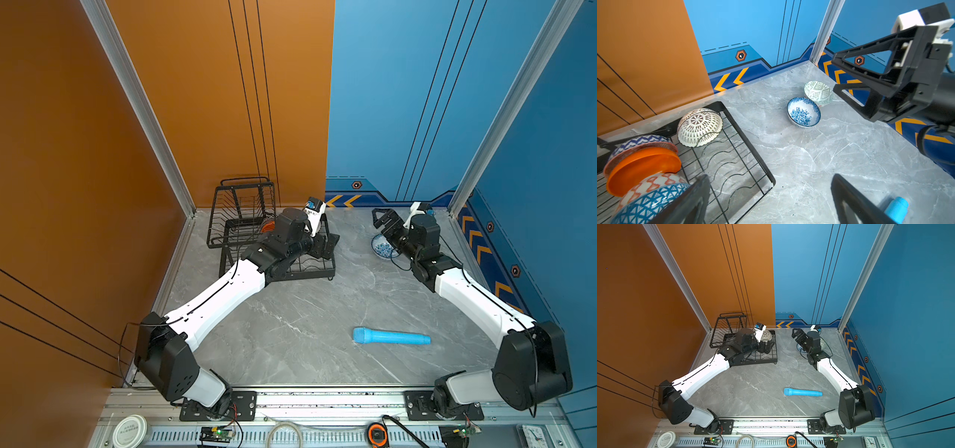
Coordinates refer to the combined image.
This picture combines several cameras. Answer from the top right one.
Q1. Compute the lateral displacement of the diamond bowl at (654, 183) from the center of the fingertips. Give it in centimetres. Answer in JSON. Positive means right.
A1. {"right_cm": -20.6}

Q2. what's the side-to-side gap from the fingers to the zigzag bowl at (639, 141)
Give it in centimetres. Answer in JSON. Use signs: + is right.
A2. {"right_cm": -26.7}

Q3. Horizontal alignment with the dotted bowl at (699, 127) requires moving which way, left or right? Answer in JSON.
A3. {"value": "left"}

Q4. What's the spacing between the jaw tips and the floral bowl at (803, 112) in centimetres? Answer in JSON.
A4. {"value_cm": 40.9}

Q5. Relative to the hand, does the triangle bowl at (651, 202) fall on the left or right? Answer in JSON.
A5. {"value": "left"}

